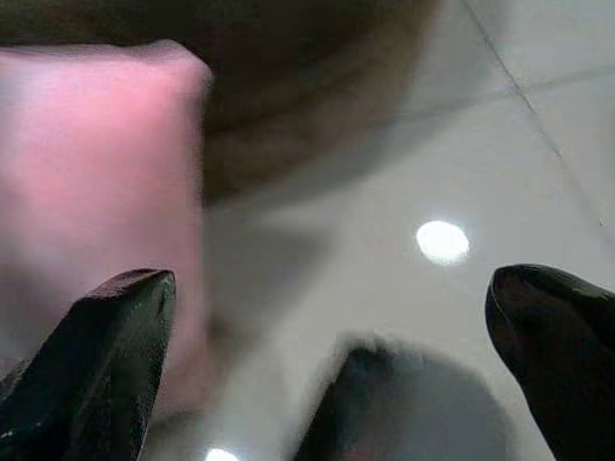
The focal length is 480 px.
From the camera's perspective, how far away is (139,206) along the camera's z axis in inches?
10.73

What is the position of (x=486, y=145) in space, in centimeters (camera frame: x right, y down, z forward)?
(23.6, -11.2, 63.8)

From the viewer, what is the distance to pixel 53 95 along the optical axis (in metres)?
0.235

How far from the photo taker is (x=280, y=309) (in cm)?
54.2

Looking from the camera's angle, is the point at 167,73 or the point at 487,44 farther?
the point at 487,44

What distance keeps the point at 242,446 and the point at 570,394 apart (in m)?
0.461

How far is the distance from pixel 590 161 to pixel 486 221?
17.3 centimetres

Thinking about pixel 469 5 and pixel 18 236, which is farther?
pixel 469 5

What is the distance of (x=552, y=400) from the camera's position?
0.083m

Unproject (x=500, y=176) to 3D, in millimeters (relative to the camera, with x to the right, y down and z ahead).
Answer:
(246, -68, 616)

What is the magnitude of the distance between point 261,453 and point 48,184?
0.352 m

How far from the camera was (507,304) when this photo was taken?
97 mm

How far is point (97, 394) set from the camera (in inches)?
2.43

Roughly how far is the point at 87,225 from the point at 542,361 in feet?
0.803

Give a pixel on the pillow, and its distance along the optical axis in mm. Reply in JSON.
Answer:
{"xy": [52, 186], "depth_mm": 248}

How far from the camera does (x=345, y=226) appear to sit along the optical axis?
585 millimetres

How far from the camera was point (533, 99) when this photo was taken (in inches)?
26.75

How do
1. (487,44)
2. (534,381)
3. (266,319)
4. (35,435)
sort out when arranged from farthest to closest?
(487,44)
(266,319)
(534,381)
(35,435)
